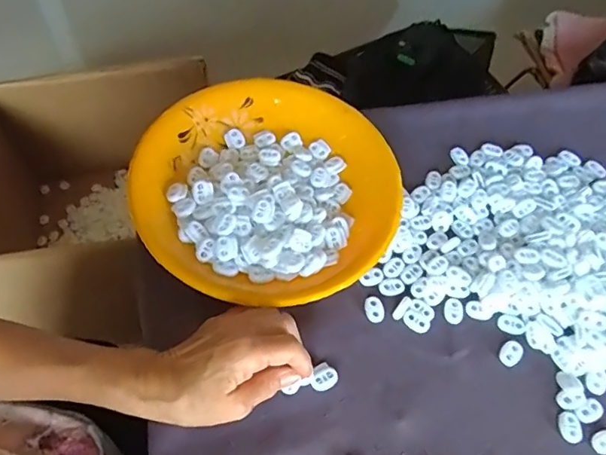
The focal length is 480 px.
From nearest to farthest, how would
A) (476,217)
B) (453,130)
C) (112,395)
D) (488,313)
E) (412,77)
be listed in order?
(112,395) < (488,313) < (476,217) < (453,130) < (412,77)

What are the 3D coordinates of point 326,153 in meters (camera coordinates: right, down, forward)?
(0.023, -0.076, 0.499)

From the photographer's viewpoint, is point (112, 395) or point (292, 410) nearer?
point (112, 395)

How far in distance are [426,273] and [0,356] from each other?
34.7cm

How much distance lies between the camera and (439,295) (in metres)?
0.441

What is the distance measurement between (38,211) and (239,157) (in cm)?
78.3

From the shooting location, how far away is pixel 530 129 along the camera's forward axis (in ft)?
1.847

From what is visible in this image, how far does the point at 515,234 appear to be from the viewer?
481mm

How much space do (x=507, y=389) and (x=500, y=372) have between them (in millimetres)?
13

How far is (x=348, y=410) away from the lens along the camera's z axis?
386mm

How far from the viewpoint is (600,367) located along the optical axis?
0.424 m

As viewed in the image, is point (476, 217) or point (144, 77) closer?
point (476, 217)

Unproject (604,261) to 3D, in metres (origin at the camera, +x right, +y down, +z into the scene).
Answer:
(0.272, 0.031, 0.464)

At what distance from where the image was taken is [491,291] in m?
0.440

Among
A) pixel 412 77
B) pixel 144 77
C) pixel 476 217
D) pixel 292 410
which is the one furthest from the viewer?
pixel 144 77

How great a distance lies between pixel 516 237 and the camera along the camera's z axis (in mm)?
479

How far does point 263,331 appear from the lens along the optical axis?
34.5 cm

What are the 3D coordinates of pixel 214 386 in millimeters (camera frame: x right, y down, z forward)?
(-59, 107, 323)

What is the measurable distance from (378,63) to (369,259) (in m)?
0.521

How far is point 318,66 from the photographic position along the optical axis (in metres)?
0.817

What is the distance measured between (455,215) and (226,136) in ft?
0.796

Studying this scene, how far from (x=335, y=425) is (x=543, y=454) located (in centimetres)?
16.2
